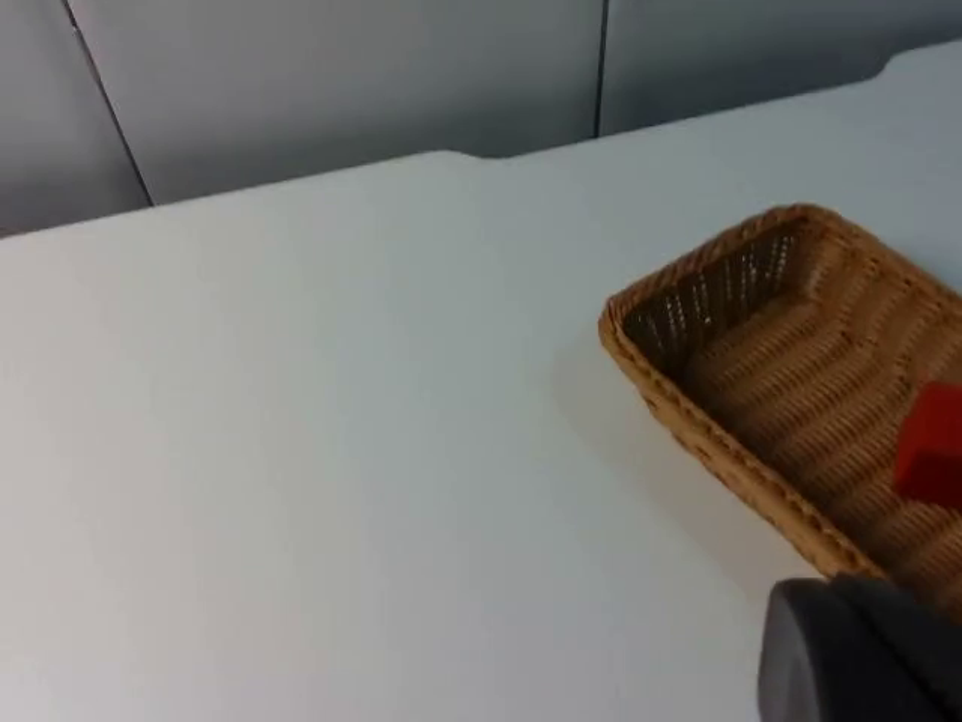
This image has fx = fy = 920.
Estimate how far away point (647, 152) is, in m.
0.768
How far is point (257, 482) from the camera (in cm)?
57.9
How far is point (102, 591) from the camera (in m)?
0.536
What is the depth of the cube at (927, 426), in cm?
51.5
